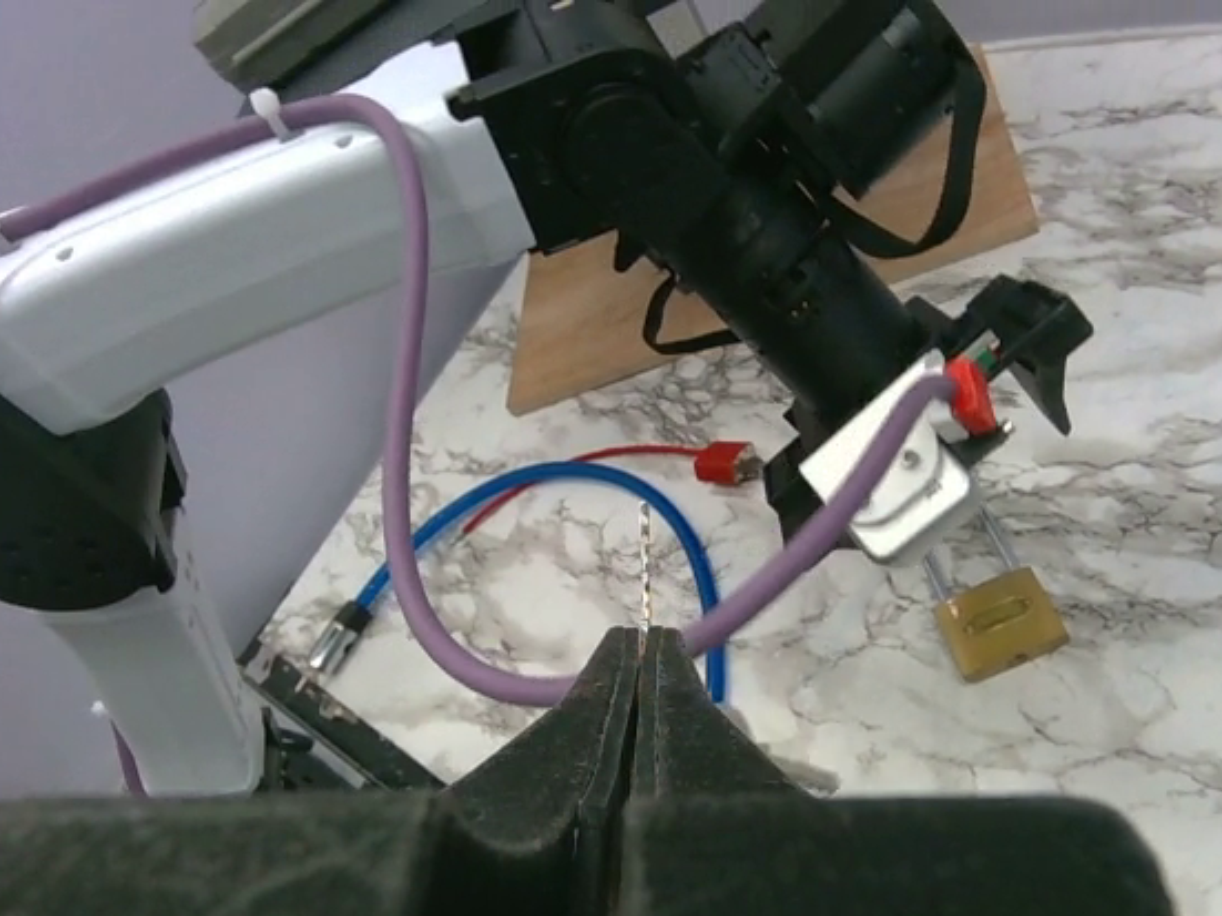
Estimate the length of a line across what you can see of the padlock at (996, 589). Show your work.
True span ~ 5.6 cm
Edge pixels: (936, 620), (1031, 572)
Span in pixels = sqrt((1031 - 936)**2 + (620 - 572)**2) = 106 px
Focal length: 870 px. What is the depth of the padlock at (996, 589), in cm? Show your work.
Depth = focal length * true span / span in pixels = 870 * 5.6 / 106 = 46.0 cm
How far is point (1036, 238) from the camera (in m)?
0.591
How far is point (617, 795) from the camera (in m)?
0.081
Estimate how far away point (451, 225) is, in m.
0.276
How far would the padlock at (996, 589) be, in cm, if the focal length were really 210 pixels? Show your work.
Depth = focal length * true span / span in pixels = 210 * 5.6 / 106 = 11.1 cm
